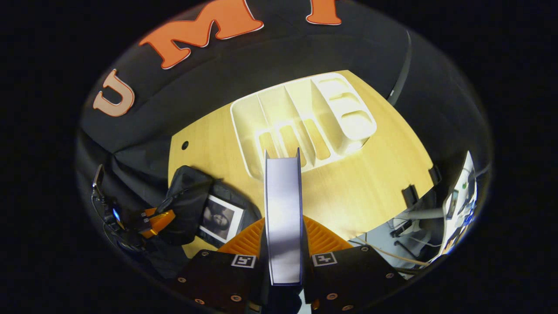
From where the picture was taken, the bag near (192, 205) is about 34.7 centimetres away.
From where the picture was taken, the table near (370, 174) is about 37.0 centimetres away.
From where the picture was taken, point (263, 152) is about 47.4 centimetres away.
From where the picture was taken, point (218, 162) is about 51.0 centimetres away.
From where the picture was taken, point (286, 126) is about 48.8 centimetres away.
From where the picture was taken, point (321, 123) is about 43.7 centimetres away.
